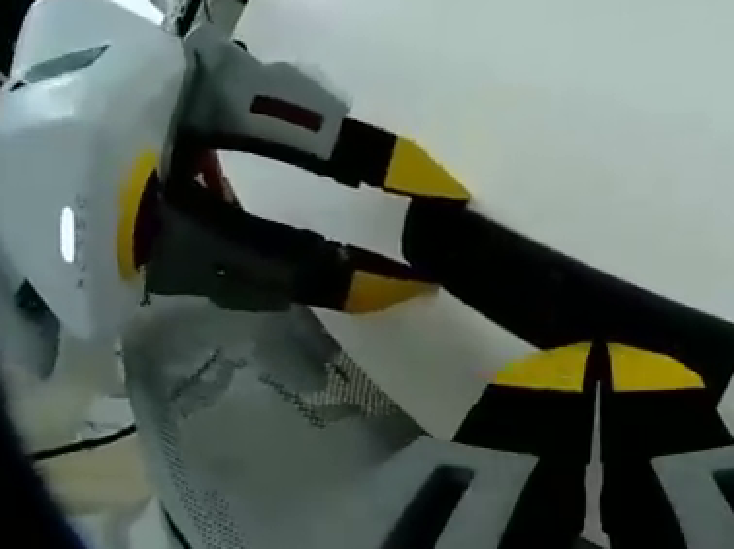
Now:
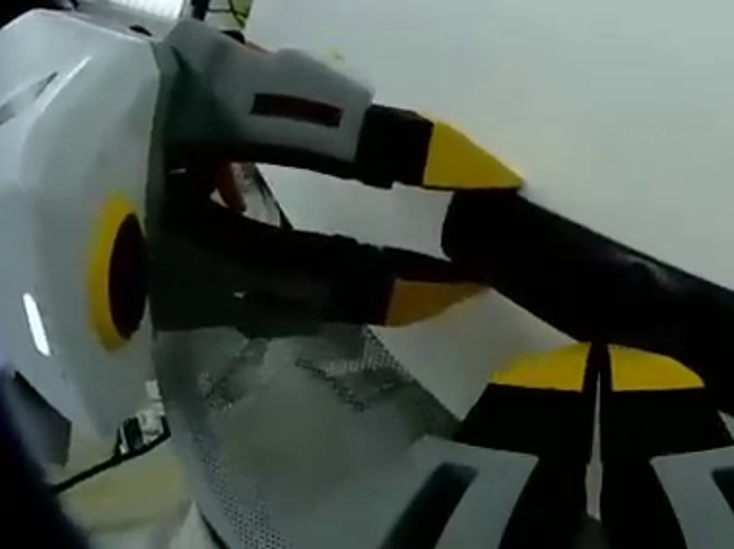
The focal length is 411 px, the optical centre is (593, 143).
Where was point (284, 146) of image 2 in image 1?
[274, 142]
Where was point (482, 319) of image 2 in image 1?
[430, 315]
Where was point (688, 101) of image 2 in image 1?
[609, 125]
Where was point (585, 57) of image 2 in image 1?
[527, 87]
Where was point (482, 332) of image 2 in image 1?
[429, 328]
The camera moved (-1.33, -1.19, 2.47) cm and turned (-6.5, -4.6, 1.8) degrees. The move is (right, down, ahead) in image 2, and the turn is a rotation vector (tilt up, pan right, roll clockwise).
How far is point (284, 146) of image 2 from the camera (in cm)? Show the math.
Same point in image 1: (274, 142)
Lens distortion: too large to triangulate
Depth by eye ≈ 8.8 cm
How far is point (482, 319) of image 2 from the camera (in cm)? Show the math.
Same point in image 1: (430, 315)
Lens distortion: too large to triangulate
Depth by eye ≈ 16.0 cm
